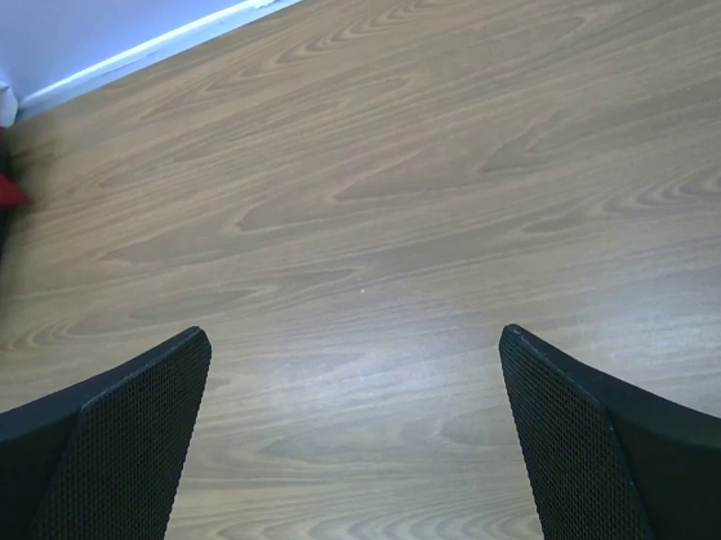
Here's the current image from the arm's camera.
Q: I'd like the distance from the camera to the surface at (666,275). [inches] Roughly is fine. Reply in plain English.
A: Along the camera's viewing axis, the surface at (666,275) is 13 inches out.
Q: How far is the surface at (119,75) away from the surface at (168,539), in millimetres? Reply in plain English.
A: The surface at (168,539) lies at a distance from the surface at (119,75) of about 537 millimetres.
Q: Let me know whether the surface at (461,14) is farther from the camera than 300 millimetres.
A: Yes
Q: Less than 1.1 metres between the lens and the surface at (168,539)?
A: Yes
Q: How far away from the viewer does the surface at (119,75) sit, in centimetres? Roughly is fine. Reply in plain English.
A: The distance from the camera to the surface at (119,75) is 64 centimetres.
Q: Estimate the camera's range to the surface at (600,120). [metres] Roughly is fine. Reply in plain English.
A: The camera is separated from the surface at (600,120) by 0.38 metres.
